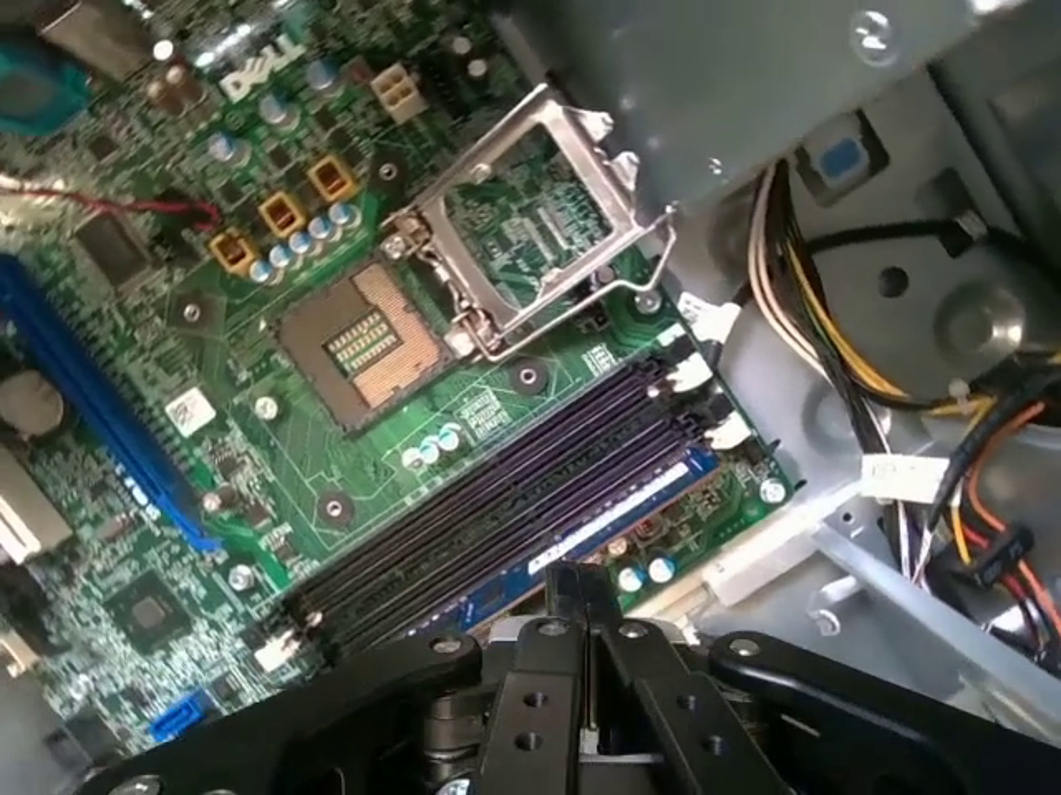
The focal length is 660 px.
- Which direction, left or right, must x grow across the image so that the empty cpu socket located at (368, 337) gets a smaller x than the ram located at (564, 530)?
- Right.
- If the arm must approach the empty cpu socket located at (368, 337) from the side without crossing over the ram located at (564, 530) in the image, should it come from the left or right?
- Left.
